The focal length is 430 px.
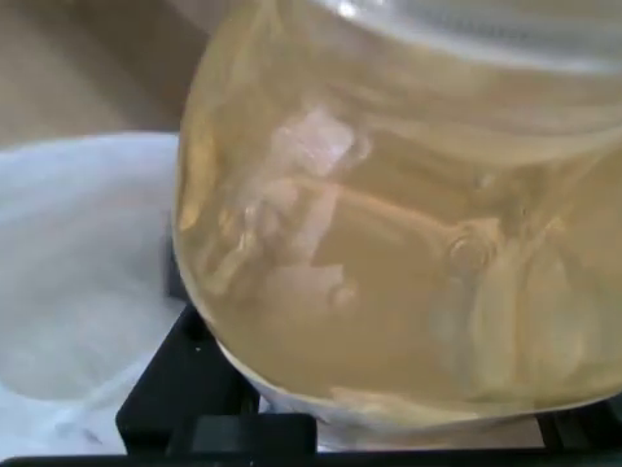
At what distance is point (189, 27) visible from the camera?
659 millimetres

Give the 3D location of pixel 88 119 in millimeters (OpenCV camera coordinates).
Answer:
(-251, -129, 500)

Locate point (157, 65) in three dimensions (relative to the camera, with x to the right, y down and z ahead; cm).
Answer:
(-20.6, -22.6, 58.6)

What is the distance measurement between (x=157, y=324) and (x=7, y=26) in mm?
436

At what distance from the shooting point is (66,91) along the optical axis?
0.514 meters

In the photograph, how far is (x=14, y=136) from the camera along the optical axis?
1.504 ft

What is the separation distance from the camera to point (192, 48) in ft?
2.062

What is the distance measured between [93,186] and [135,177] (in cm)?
3.1

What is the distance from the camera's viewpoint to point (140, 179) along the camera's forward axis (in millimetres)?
348

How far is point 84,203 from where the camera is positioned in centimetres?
32.9

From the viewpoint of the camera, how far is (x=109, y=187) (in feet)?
1.100

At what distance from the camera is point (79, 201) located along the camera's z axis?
32.4 cm

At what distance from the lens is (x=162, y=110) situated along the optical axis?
0.542 metres

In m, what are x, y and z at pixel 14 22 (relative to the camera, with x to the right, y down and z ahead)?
(-0.366, -0.262, 0.552)
